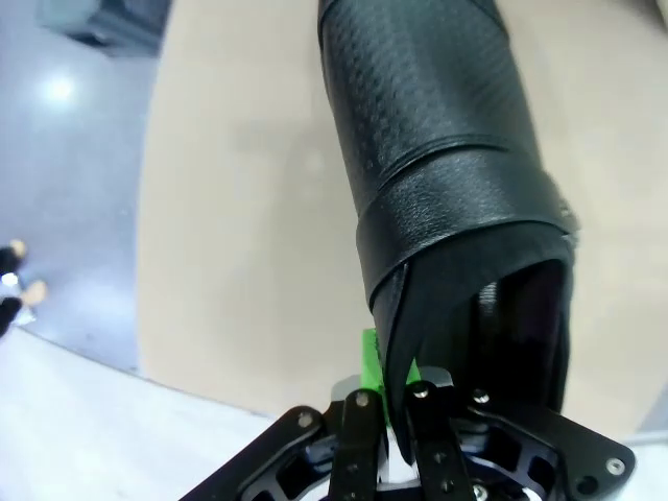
> Could you check if the shoe at <450, 158> is closer to the camera than 20cm?
Yes
> At what distance from the camera does the point at <364, 40> appear (cm)? Use a full sentence.
Measured from the camera, the point at <364, 40> is 11.9cm away.
> does the point at <411, 386> sit closer to the lens than the point at <47, 225> does
Yes
> From where this photo was taken, how far away is the point at <501, 129> (cm)? Use a full sentence.
The point at <501, 129> appears at a camera distance of 11.0cm.
